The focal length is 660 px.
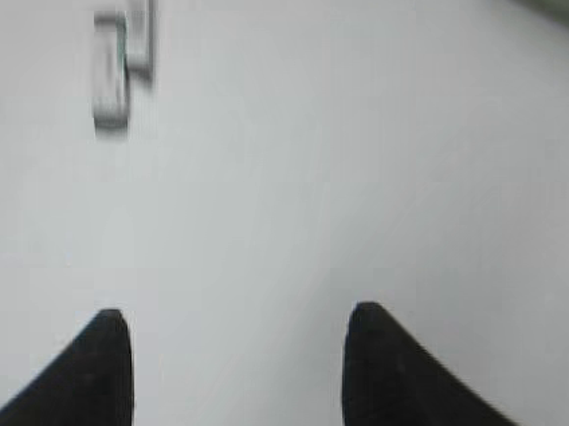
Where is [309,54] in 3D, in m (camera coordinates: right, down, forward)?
(0.012, -0.079, 0.332)

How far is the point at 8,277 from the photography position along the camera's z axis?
30.6cm

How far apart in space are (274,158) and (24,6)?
143 mm

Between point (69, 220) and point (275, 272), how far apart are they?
10.3 cm

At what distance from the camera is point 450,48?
0.34 metres

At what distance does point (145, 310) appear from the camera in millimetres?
311

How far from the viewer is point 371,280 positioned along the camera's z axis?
1.061 feet

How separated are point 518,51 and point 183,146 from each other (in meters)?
0.18

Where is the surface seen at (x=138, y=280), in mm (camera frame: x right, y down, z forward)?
(-70, 33, 312)

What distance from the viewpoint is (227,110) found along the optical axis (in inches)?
12.77

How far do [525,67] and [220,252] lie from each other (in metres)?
0.18

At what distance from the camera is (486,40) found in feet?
1.12

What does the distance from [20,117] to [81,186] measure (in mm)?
45

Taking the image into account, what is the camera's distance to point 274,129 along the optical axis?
1.069 feet

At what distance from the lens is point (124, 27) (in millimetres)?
319

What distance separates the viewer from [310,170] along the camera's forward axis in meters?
0.33

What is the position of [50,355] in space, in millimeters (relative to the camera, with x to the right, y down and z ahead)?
(-111, 68, 306)

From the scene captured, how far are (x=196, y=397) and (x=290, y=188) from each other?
110 millimetres
